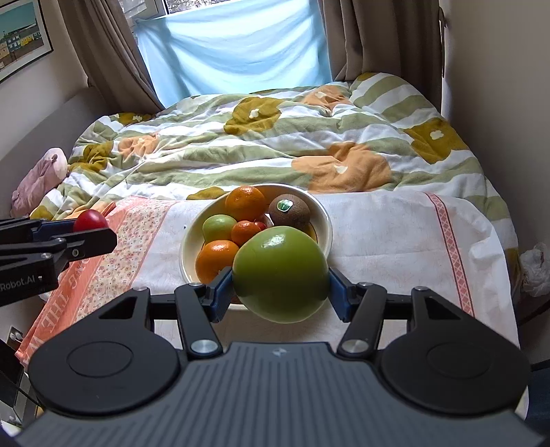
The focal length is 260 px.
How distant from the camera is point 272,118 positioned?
0.905 meters

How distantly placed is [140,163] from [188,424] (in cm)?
114.6

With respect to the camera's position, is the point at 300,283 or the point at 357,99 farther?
the point at 357,99

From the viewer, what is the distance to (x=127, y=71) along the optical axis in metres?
1.210

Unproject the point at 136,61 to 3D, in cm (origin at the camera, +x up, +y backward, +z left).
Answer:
(95.0, -122.4, 88.8)

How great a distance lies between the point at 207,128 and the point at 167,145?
19.0 cm

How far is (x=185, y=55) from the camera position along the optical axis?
1316 millimetres

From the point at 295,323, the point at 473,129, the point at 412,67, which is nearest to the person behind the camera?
the point at 295,323

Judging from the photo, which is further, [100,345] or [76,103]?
[76,103]

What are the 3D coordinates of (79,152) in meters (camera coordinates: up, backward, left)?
(0.329, -1.054, 1.075)

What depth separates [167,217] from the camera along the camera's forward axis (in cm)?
43.2

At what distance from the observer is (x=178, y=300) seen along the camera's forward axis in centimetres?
8.2

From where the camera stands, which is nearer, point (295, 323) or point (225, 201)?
point (295, 323)

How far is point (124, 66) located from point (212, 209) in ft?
4.856

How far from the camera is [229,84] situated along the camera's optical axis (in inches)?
56.18

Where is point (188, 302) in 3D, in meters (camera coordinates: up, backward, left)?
(-0.031, -0.081, 0.031)

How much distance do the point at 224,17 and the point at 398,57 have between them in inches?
38.67

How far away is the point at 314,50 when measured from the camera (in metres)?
1.238

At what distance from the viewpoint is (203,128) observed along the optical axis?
103.3 centimetres

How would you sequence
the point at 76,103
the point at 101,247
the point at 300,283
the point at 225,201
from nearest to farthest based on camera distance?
the point at 300,283 < the point at 101,247 < the point at 225,201 < the point at 76,103

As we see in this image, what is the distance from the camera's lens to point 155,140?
104.6 centimetres

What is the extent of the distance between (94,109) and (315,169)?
1.509 metres

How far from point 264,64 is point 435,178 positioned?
1184mm
